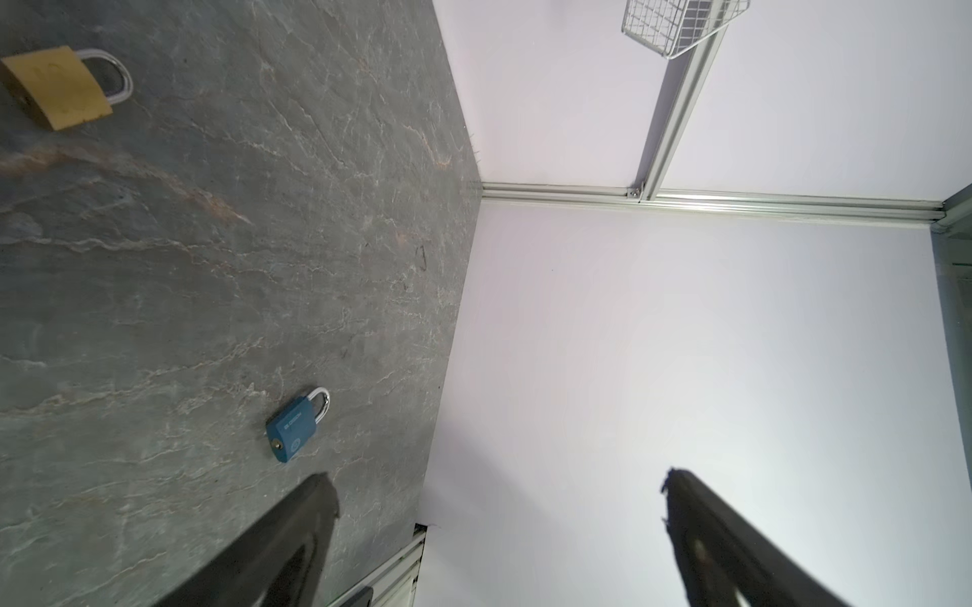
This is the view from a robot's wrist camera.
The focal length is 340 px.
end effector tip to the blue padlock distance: 0.255 m
